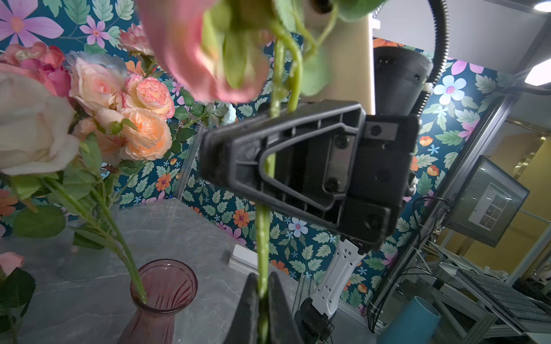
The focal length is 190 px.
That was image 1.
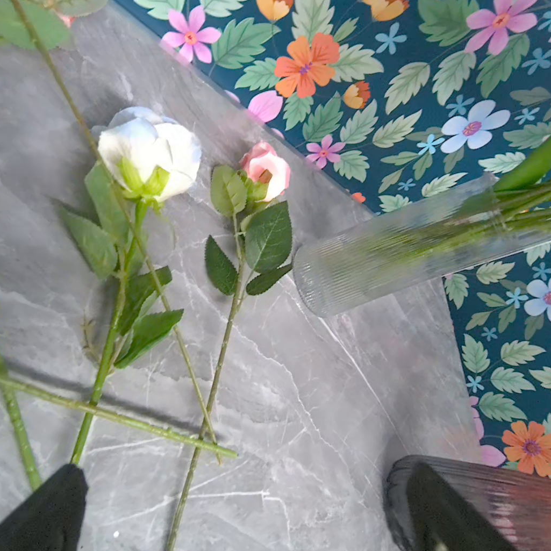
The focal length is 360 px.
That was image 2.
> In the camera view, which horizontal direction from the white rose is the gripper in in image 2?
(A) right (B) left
A
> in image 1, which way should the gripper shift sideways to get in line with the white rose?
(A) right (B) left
B
